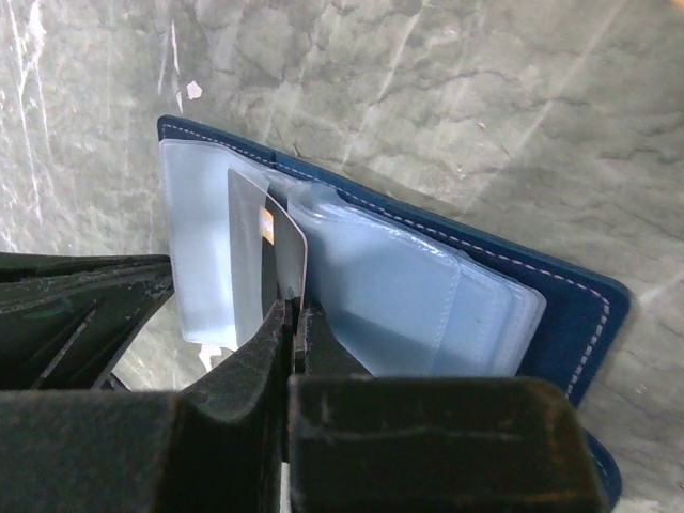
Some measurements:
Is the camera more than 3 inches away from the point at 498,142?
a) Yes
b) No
a
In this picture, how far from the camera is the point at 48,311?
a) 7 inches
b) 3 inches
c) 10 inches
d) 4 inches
a
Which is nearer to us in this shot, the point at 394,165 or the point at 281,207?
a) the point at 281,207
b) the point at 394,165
b
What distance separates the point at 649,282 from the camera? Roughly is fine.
4 inches
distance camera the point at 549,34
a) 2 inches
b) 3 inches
b
